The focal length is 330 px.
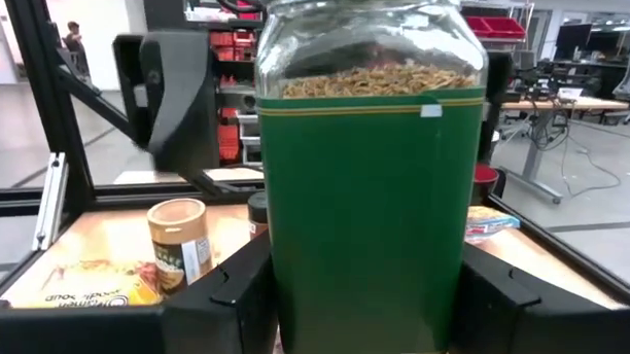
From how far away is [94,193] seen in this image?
580 millimetres

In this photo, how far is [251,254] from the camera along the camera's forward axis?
3.18 inches

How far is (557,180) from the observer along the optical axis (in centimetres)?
299.5

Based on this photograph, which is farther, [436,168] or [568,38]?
[568,38]

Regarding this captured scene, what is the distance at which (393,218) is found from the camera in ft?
0.225

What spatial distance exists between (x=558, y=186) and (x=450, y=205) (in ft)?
11.567

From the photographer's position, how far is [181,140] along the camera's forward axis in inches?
4.60

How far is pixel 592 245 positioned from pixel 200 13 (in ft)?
9.877

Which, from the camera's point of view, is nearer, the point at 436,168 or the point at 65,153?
the point at 436,168

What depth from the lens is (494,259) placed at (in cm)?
7.7

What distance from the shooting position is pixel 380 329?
0.076 meters

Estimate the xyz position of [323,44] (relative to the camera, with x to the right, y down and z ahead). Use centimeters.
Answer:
(0.2, -2.4, 6.1)

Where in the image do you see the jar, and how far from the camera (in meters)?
(364, 201), 0.068 meters

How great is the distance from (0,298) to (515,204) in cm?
296.4

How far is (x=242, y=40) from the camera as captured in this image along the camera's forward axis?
6.991 ft

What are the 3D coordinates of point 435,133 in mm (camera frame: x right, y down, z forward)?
(23, -8, 64)

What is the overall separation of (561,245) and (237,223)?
0.497m

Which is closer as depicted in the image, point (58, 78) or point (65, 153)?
point (58, 78)
